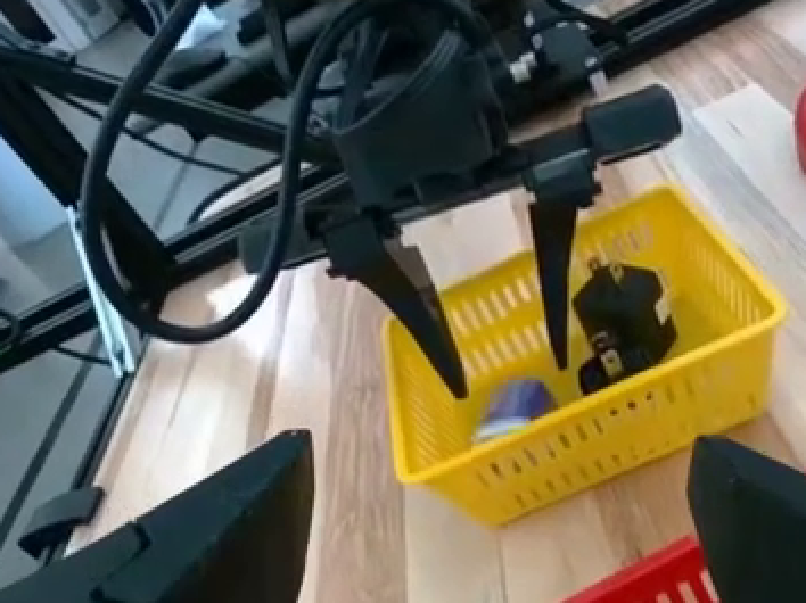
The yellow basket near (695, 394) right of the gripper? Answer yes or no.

yes

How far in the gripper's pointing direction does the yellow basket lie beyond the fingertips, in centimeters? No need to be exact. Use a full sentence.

Along the gripper's pointing direction, the yellow basket lies ahead of the fingertips by 16 centimeters.

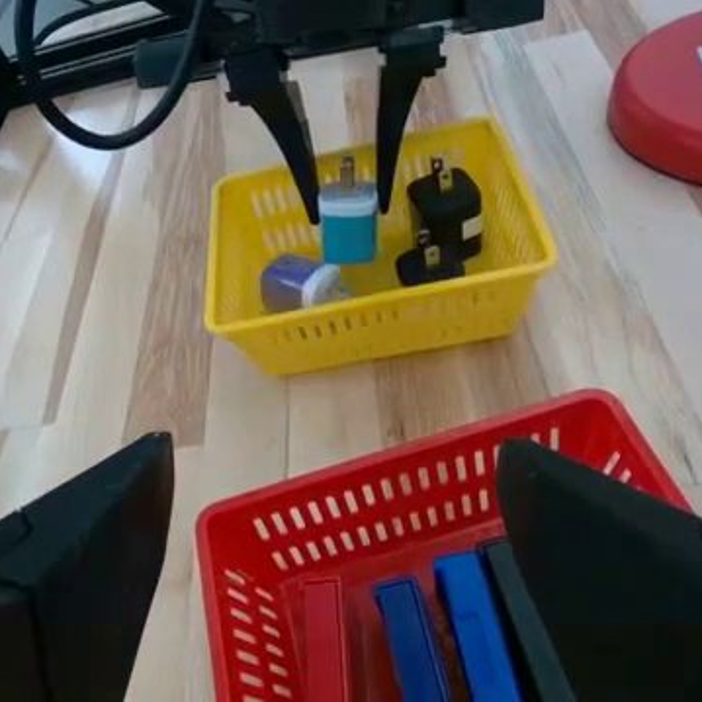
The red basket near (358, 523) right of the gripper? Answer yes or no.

yes

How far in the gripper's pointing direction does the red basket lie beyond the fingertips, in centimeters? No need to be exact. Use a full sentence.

Along the gripper's pointing direction, the red basket lies ahead of the fingertips by 11 centimeters.

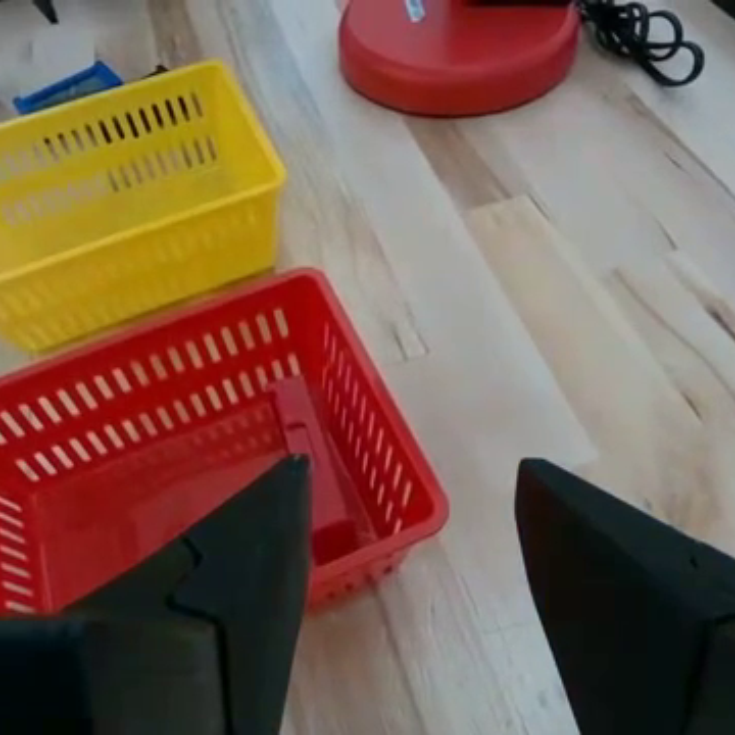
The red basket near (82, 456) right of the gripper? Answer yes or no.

no

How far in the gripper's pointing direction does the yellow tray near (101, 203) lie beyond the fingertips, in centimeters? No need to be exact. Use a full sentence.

Along the gripper's pointing direction, the yellow tray lies ahead of the fingertips by 27 centimeters.

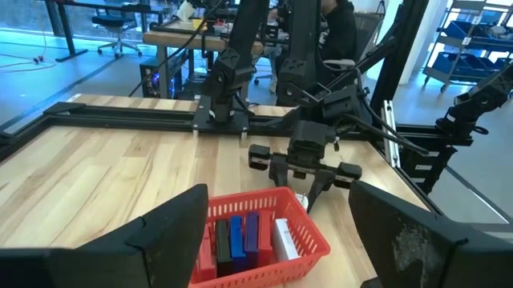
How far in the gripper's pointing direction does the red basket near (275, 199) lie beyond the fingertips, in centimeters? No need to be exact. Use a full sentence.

Along the gripper's pointing direction, the red basket lies ahead of the fingertips by 21 centimeters.

